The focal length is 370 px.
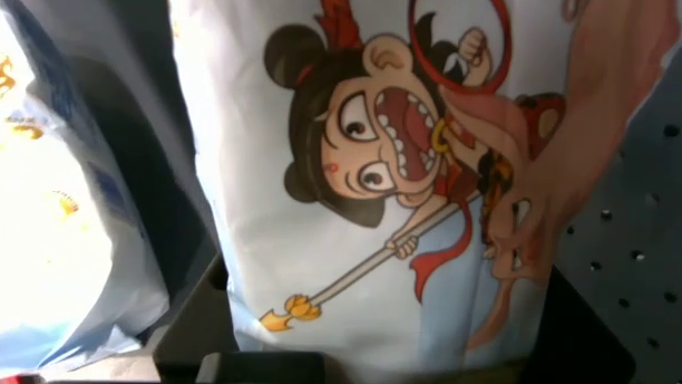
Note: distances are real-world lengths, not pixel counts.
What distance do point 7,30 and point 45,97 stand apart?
1.44 inches

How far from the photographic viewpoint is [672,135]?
159 millimetres

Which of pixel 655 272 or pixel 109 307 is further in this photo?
pixel 655 272

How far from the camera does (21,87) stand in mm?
151

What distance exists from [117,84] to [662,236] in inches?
13.97

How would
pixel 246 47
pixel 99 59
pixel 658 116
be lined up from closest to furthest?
pixel 246 47
pixel 658 116
pixel 99 59

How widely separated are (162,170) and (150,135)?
29mm

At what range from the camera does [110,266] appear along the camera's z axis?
0.444 feet

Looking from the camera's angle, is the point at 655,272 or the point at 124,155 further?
the point at 124,155

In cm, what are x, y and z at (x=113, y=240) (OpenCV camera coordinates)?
(-8.9, 1.9, 14.1)

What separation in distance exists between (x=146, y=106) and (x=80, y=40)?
70 millimetres

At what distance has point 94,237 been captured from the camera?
0.451 ft

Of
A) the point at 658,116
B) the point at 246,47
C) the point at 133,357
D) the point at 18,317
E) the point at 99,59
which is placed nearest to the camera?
the point at 246,47

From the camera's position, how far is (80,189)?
0.468ft

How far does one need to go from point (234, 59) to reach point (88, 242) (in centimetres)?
12.2

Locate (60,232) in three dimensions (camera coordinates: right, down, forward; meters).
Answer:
(-0.105, 0.015, 0.136)

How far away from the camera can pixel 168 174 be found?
26.0 cm

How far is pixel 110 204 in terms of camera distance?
15.3 cm

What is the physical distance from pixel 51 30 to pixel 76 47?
17mm

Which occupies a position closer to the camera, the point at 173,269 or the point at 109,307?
the point at 109,307

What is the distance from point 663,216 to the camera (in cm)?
17.1

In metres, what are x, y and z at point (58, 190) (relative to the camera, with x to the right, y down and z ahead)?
(-0.110, -0.001, 0.141)

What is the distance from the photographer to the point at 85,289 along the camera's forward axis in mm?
131
